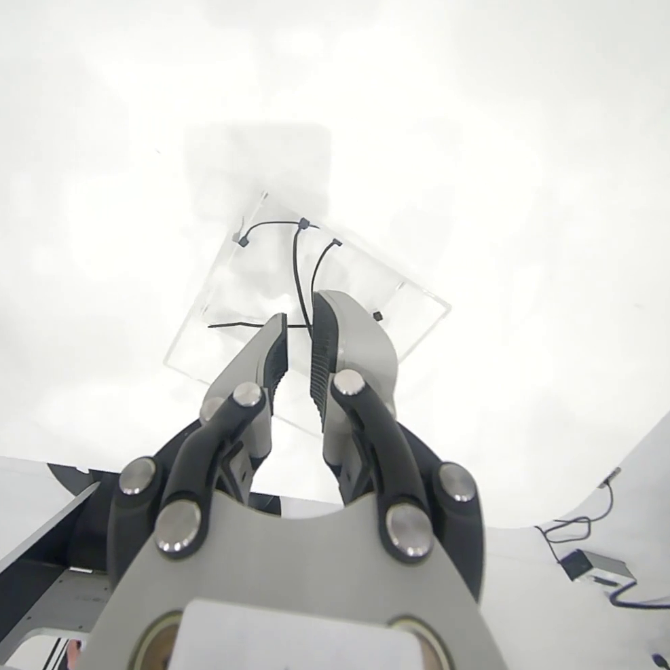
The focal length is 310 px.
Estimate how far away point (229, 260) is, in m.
0.165
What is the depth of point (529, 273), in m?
0.164
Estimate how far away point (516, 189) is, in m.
0.145
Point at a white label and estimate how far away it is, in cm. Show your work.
Position in the image: (229, 647)
Edge pixels: (175, 646), (419, 646)
Size in pixels = 419 - 175 = 244 px
True size ≈ 3.5 cm
Distance from the camera = focal length · true size / size in pixels = 310 · 3.5 / 244 = 4.4 cm
